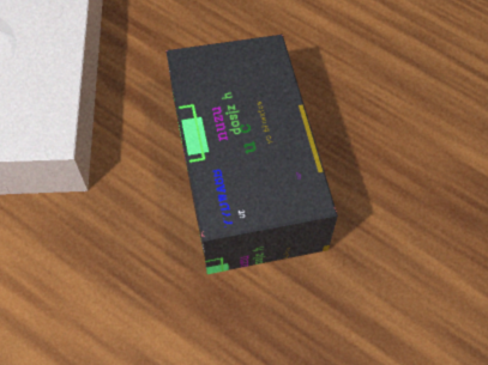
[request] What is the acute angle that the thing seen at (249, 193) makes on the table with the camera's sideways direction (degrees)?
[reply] 78
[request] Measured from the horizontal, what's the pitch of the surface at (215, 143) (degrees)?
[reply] 0
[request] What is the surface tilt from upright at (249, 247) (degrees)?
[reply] 0
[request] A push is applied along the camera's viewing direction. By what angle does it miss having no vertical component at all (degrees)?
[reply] 61
